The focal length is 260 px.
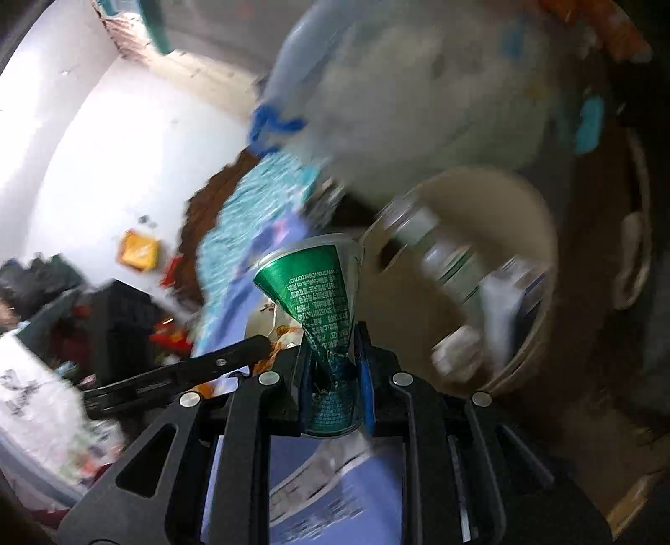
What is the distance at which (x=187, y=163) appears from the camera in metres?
2.05

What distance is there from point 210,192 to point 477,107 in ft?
8.09

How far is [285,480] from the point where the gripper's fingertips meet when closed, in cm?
14.8

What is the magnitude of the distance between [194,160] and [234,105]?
2.171 ft

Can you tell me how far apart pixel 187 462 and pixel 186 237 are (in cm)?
256.0

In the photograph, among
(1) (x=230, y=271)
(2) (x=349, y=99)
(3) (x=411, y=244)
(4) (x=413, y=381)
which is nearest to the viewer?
(4) (x=413, y=381)

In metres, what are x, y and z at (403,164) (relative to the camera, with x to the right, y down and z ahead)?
(0.081, -0.124, 0.278)

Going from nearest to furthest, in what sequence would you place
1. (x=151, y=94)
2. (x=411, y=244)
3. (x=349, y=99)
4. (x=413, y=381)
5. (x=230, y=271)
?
(x=413, y=381) → (x=349, y=99) → (x=411, y=244) → (x=230, y=271) → (x=151, y=94)

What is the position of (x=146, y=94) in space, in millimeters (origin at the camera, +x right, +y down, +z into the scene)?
(-1959, -1823, 1669)

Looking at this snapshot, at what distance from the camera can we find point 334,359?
10.3 centimetres

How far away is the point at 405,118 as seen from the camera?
19.7 centimetres

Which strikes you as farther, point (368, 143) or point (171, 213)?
point (171, 213)

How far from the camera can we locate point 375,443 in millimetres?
124

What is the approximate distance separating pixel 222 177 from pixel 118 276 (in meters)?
1.50

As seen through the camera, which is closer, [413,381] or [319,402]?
[413,381]

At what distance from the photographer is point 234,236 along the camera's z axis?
187.0 centimetres

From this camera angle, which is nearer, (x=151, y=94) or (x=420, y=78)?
(x=420, y=78)

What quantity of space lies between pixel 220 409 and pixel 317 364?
4.5cm

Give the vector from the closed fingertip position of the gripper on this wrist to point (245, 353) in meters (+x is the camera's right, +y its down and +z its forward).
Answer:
(-0.060, 0.018, 0.028)

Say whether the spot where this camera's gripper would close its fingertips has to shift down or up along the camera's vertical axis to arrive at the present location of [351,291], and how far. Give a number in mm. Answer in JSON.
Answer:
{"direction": "up", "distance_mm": 27}

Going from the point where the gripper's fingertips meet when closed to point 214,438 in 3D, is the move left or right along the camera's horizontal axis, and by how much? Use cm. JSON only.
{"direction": "left", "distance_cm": 4.0}

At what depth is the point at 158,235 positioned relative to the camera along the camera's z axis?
2078 mm

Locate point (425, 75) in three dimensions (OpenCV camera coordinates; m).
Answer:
(0.067, -0.144, 0.143)

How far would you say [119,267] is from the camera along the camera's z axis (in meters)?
1.96

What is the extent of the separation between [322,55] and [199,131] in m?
2.58

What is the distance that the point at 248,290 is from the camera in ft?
1.96

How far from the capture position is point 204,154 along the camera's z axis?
2.09 meters
